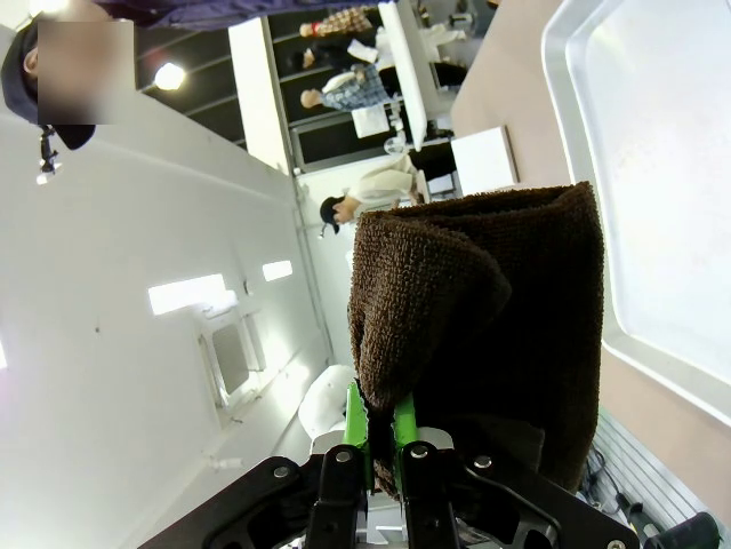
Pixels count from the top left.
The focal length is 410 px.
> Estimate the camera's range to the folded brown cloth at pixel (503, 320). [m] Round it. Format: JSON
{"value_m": 0.13}
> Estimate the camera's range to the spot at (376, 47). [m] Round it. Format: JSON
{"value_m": 3.69}
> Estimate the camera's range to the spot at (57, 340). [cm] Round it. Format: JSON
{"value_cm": 154}
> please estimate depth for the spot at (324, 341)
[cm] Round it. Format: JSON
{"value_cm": 586}
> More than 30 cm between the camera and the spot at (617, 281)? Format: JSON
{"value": true}
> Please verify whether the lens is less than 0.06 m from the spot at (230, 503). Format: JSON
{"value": false}
